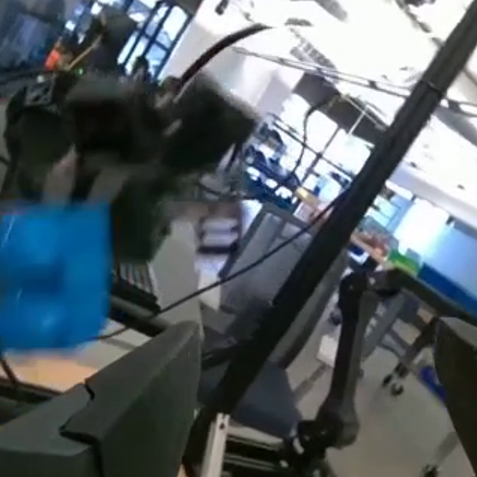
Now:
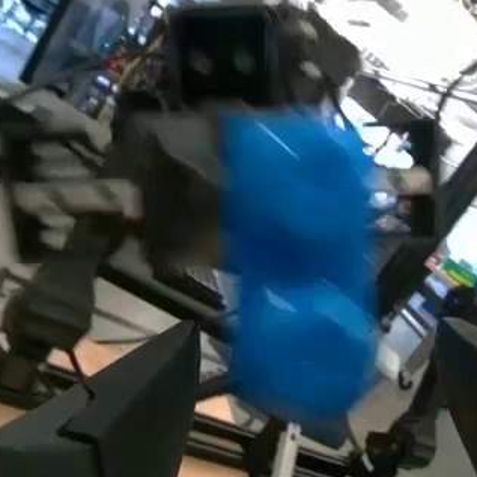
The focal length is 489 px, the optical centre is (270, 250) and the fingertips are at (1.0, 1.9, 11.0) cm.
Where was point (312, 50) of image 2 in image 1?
[176, 111]
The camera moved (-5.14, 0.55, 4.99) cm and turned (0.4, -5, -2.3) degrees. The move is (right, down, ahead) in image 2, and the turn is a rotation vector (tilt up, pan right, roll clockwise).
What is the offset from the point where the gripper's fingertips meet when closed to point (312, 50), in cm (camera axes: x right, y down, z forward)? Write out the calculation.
Same point in image 1: (176, 111)
Lens distortion: small
Without the rotation = (176, 111) rotated by (-0.4, 5, 2.3) degrees = (225, 114)
Shift in x = 225 - 312 = -87 px
Pixels from centre = 225 - 270 = -45 px
Depth = (focal length * move right - pixels from centre * move ahead) / shift = (489 * (-5.14) - (-45) * 4.99) / (-87) = (-2513.46 - (-224.55)) / (-87) = -2288.91 / (-87) = 26.3 cm
Right of the camera = (x - centre x) * depth / focal length = (312 - 270) * 26.3 / 489 = 2.3 cm
Down from the camera = (y - centre y) * depth / focal length = (50 - 250) * 26.3 / 489 = -10.8 cm
Offset = (right, down, depth) - fingertips = (2.3, -10.8, 26.3) - (1.0, 1.9, 11.0) = (1.3, -12.7, 15.3) cm
Is that point where the fingertips would close? no
